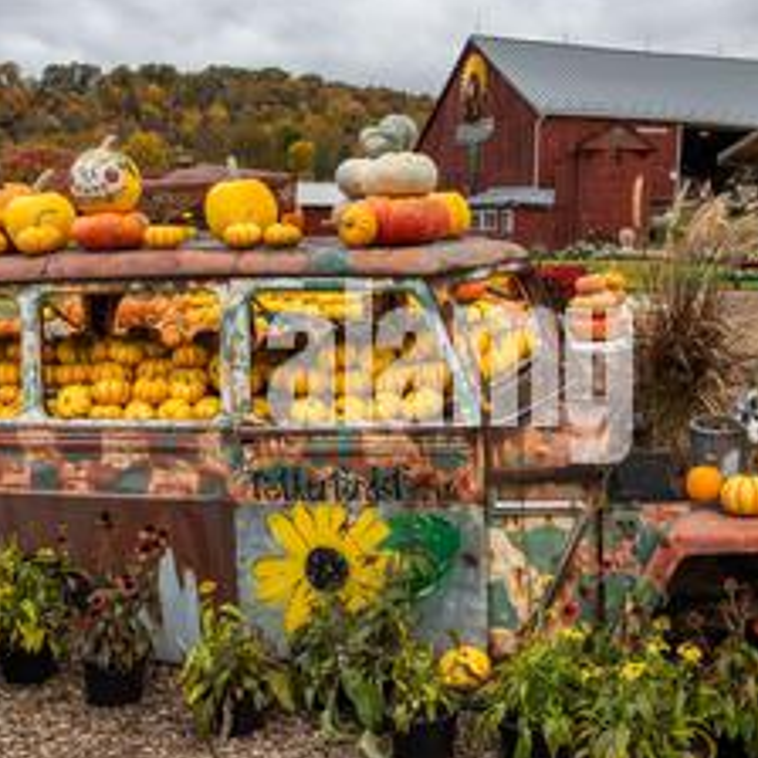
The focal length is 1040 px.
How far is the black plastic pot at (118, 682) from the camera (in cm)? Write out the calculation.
Endpoints: (82, 684), (145, 684)
Actual size ~ 26.9 cm
Size in the image = 145 - 82 = 63 px
Depth = focal length * actual size / size in the image = 1040 * 26.9 / 63 = 444.1 cm
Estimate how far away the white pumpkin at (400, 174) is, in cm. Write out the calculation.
Endpoints: (362, 176), (439, 174)
Actual size ~ 32.2 cm
Size in the image = sqrt((439 - 362)**2 + (176 - 174)**2) = 77 px
Depth = focal length * actual size / size in the image = 1040 * 32.2 / 77 = 434.9 cm
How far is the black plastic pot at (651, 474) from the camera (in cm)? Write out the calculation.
Endpoints: (611, 474), (683, 474)
Actual size ~ 31.6 cm
Size in the image = 683 - 611 = 72 px
Depth = focal length * actual size / size in the image = 1040 * 31.6 / 72 = 456.4 cm
